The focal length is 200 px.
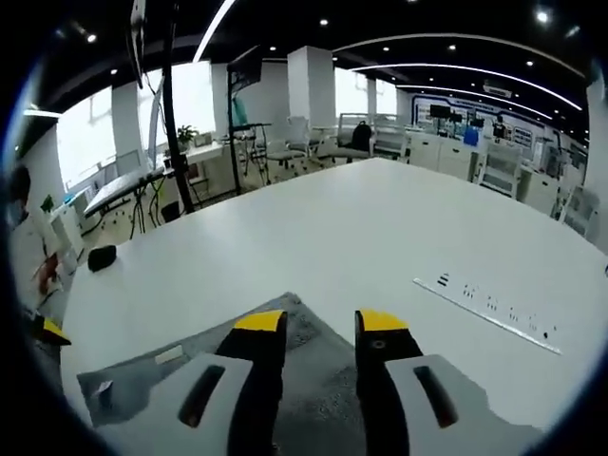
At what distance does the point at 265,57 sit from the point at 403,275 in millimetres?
5480

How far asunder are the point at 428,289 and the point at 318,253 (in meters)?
0.163

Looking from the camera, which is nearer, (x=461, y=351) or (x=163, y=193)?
(x=461, y=351)

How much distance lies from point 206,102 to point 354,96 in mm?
3917

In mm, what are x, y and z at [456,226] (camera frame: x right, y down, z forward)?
(285, 7, 332)

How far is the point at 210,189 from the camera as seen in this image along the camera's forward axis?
2843mm

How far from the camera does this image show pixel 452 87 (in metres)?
4.001

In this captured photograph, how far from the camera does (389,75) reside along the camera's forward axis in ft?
15.792

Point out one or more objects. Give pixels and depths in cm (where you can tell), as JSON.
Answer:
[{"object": "white strip", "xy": [489, 309]}, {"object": "counter", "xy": [380, 227], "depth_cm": 34.5}, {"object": "towel", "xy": [314, 379], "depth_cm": 13.2}]

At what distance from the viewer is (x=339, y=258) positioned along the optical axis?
278 mm

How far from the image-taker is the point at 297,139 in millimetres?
3038

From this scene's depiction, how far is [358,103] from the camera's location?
4.968 metres

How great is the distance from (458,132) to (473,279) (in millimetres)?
5666

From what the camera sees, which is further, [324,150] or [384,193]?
[324,150]

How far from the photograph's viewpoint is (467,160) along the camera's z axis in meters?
1.709

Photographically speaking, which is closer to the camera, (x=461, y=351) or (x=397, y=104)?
(x=461, y=351)

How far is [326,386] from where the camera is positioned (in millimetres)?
125

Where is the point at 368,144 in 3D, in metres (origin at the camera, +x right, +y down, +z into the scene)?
(0.690, -1.006, 2.390)
